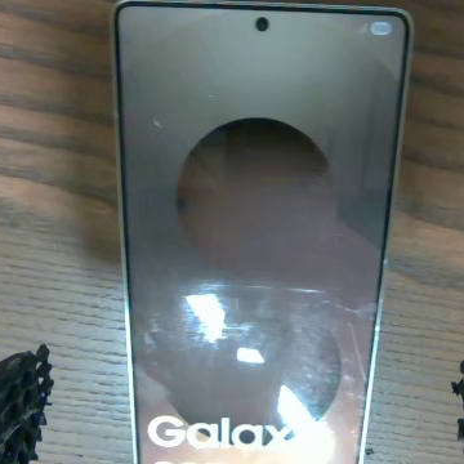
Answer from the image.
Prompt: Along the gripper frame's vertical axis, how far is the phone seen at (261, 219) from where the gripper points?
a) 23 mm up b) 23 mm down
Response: a

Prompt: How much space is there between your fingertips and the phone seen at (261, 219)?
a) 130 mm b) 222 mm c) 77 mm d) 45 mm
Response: d

